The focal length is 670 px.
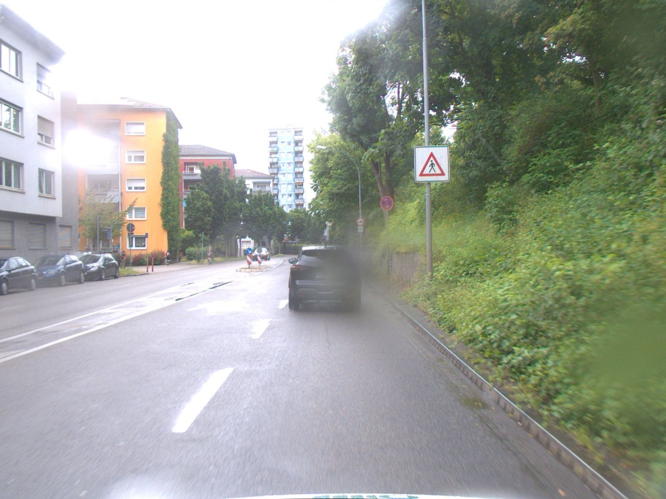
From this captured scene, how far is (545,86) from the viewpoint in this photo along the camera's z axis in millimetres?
15452

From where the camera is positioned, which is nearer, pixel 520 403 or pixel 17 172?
pixel 520 403

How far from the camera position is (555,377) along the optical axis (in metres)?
5.86

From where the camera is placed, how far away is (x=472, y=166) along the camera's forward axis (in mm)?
19850

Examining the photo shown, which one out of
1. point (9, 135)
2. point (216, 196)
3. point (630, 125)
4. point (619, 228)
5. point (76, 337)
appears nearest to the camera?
point (619, 228)

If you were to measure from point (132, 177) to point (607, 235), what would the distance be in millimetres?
65213

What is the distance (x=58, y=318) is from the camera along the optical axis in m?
15.2

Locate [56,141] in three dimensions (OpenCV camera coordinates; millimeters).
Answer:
(-17065, -6347, 41371)

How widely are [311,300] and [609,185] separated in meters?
6.96

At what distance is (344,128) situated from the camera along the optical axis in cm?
5056

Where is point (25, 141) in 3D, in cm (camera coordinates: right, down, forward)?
(-1698, -569, 3698)

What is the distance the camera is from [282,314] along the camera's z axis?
15.6m

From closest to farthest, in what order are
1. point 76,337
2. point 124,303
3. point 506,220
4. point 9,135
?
1. point 76,337
2. point 506,220
3. point 124,303
4. point 9,135

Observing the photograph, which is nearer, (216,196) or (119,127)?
(119,127)

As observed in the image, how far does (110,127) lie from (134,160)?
4429 millimetres

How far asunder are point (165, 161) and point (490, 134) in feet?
179

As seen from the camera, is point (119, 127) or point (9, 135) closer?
point (9, 135)

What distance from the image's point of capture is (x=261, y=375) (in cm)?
831

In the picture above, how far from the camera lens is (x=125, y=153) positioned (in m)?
68.7

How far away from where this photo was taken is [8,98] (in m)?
35.2

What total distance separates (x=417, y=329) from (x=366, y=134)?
124ft

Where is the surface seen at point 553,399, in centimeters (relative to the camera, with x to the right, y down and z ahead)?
(207, 134, 632)

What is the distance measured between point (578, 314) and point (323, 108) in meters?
46.7
